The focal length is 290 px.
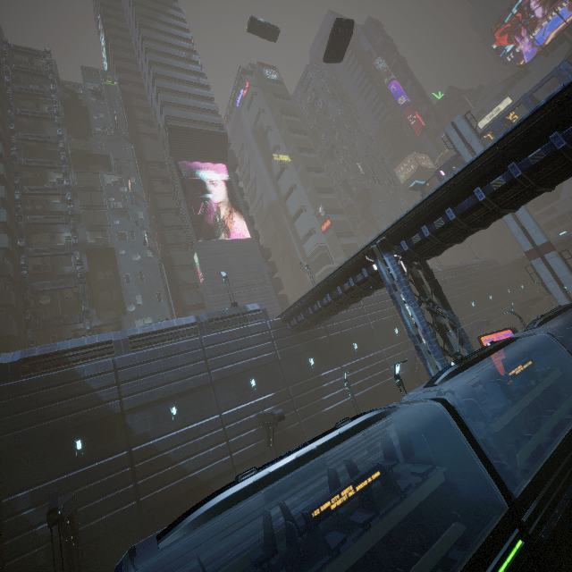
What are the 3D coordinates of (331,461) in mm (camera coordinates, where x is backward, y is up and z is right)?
(-21328, -13097, 3366)

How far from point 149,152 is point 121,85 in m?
14.7

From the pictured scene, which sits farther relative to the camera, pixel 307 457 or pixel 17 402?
pixel 17 402

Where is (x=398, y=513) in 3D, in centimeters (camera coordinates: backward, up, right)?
(-595, -473, 233)

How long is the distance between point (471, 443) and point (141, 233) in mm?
39878

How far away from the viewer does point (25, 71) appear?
38000 millimetres

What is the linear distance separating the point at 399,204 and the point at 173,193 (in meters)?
54.6

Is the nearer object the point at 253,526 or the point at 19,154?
the point at 253,526

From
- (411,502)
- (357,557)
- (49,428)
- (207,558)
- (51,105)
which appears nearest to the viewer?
(357,557)

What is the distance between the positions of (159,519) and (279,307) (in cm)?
2630

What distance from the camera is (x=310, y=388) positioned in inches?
989

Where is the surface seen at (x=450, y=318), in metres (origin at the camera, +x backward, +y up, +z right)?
(-15.99, -1.82, 9.22)

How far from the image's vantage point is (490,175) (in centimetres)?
1137

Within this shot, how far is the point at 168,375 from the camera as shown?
67.8ft

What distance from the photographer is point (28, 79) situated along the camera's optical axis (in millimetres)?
40844

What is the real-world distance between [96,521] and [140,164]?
151ft

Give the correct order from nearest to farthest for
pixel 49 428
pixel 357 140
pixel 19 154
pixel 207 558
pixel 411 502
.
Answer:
pixel 411 502 → pixel 207 558 → pixel 49 428 → pixel 19 154 → pixel 357 140

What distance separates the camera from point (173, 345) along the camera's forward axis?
21.7m

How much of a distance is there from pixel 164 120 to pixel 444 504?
51926 millimetres

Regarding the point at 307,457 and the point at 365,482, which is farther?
the point at 307,457

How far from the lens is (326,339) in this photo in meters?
28.0

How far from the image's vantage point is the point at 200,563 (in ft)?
17.8

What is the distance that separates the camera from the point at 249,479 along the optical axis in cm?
583
